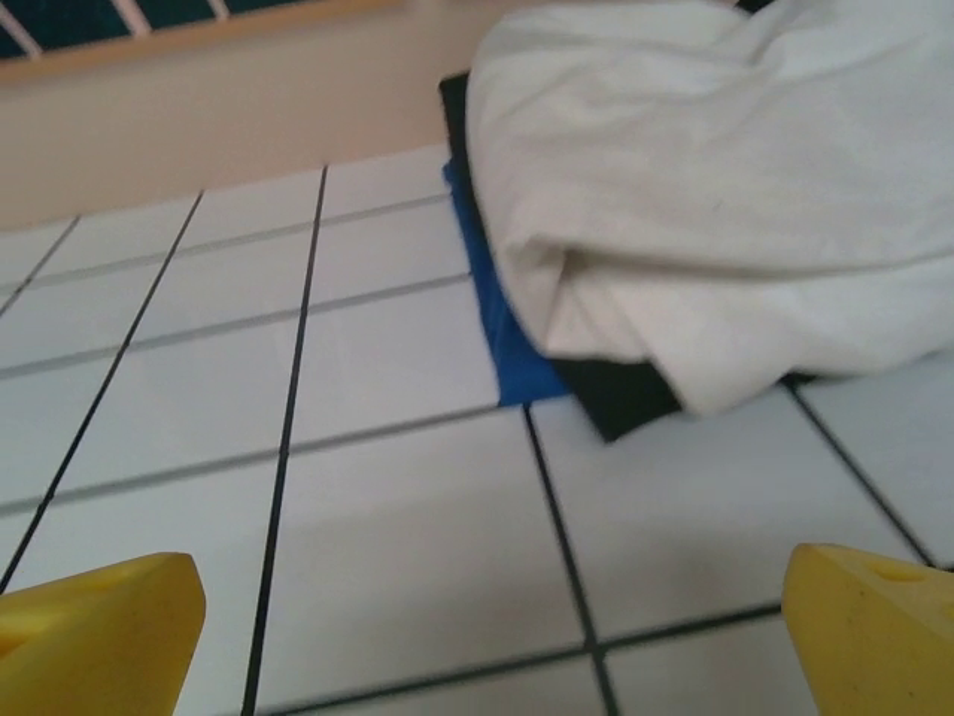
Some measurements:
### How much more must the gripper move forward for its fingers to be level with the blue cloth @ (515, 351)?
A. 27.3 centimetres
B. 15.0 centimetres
B.

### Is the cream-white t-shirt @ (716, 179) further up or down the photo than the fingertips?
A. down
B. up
B.

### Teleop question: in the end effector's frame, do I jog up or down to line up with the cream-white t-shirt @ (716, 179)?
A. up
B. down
A.

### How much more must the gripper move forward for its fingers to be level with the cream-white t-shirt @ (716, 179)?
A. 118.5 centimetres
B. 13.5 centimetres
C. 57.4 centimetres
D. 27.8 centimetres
B.

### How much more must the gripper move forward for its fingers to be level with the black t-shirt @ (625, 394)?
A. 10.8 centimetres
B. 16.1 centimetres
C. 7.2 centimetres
A.

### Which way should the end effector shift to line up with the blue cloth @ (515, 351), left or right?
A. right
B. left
A.

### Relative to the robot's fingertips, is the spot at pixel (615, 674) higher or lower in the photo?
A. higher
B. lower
B.

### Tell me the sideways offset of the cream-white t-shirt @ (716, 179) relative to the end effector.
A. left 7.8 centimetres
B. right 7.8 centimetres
B.

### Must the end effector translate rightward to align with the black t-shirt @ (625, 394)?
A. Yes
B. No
A.

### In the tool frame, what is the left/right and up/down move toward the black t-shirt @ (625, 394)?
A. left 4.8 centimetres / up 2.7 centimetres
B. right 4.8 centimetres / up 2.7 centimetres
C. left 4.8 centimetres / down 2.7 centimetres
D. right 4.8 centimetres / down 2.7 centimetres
D.

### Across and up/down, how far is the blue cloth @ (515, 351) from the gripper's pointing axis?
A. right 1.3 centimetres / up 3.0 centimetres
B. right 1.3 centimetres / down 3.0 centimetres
B.

